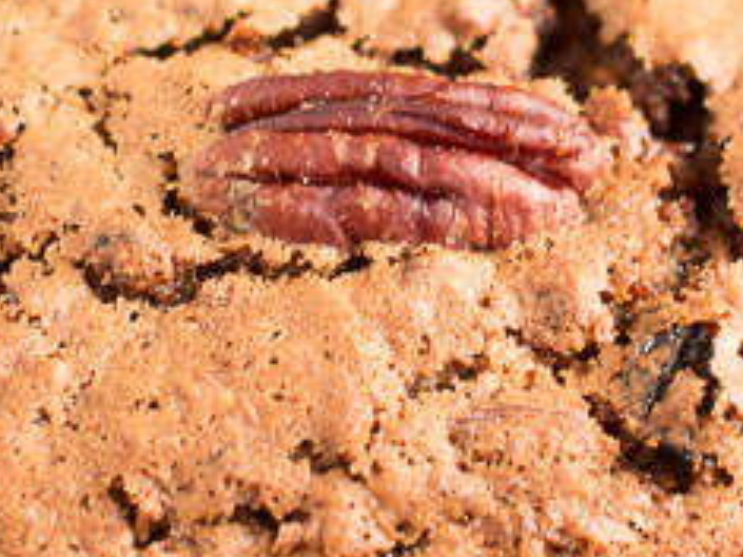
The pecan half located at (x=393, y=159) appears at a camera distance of 21.0 centimeters.
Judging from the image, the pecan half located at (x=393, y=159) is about 2.8 centimeters long.
